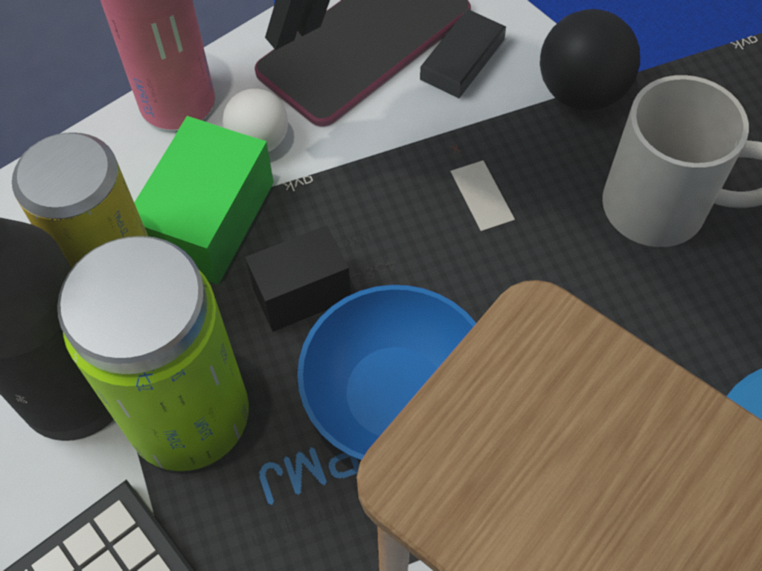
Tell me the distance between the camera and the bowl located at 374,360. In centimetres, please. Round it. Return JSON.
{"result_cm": 58}
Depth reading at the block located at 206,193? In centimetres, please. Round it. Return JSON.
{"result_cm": 59}
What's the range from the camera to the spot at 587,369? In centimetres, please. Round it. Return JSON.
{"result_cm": 27}
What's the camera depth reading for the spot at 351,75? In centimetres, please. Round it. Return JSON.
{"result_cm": 68}
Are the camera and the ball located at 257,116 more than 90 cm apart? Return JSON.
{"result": false}
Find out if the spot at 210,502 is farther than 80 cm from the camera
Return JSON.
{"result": false}
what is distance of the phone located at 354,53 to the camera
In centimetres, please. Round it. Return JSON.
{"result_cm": 69}
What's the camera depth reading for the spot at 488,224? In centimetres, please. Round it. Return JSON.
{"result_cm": 63}
